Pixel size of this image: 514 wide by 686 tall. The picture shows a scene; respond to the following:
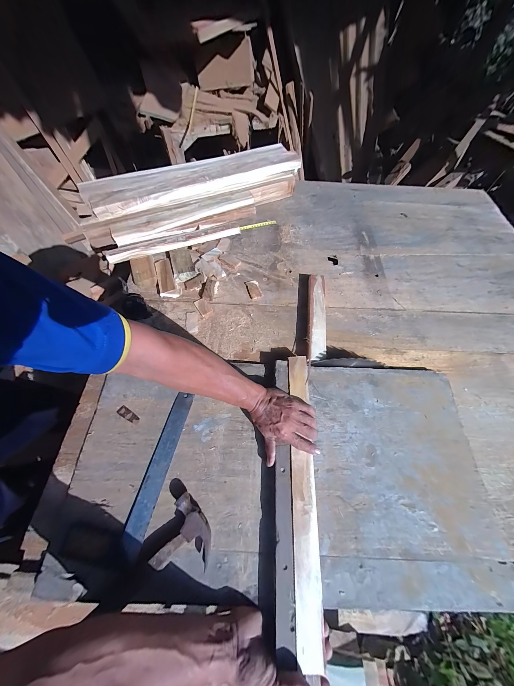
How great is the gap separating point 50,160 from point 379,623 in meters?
2.741

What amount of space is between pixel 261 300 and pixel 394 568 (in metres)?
0.603

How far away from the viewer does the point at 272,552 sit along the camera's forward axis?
1.221ft

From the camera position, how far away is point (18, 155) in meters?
1.399

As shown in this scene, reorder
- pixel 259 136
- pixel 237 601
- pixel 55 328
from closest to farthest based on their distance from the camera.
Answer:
pixel 55 328
pixel 237 601
pixel 259 136

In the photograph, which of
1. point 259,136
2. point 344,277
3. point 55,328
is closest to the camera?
point 55,328

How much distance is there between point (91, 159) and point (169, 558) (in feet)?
7.550

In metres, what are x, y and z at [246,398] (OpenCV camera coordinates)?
(-0.020, 0.103, 0.403)

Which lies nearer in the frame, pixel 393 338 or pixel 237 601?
pixel 237 601

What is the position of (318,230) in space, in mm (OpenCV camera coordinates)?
(214, -394, 765)

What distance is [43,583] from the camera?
0.349m

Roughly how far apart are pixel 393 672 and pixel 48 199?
2677 mm

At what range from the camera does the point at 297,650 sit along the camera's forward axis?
31.0 cm

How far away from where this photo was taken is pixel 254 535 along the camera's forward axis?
0.383m

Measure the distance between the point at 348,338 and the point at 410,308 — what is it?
22.7cm

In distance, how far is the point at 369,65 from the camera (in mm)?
1666

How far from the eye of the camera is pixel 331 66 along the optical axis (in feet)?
5.594

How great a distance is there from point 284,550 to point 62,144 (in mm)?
2431

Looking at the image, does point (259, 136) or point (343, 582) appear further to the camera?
point (259, 136)

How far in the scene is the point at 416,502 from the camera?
41.4 centimetres

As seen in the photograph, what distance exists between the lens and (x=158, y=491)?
1.318 ft

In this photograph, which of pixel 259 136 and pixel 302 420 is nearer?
pixel 302 420

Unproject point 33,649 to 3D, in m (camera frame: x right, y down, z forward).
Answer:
(-0.247, 0.338, 0.241)
